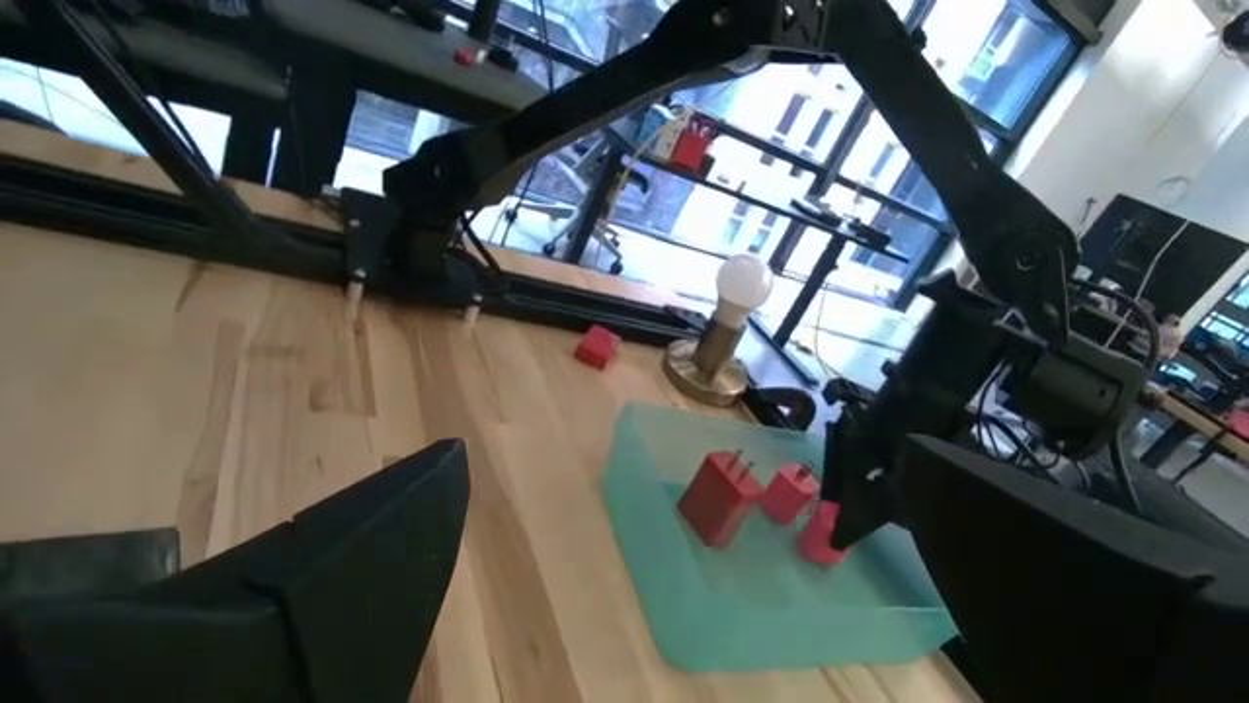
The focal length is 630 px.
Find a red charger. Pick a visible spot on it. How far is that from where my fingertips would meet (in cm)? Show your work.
Where the fingertips would meet: pixel (698, 459), depth: about 10.9 cm
Red charger: pixel (791, 491), depth: about 53.8 cm
Forward = object depth - fingertip depth = 53.8 - 10.9 = 42.9 cm
Right of the fingertips: about 12.1 cm
Down from the fingertips: about 10.0 cm
Straight-line distance = sqrt(forward^2 + right^2 + down^2) = sqrt(42.9^2 + 12.1^2 + 10.0^2) = 45.7 cm
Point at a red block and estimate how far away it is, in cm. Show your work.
Pixel: (723, 491)
Edge pixels: (697, 532), (742, 461)
Apparent size = sqrt((742 - 697)^2 + (532 - 461)^2) = 84 px
True size: about 6.6 cm
Depth = focal length * true size / apparent size = 630 * 6.6 / 84 = 49.5 cm
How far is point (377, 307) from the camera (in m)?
0.561
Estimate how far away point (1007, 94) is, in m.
4.167
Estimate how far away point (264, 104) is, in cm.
77.0
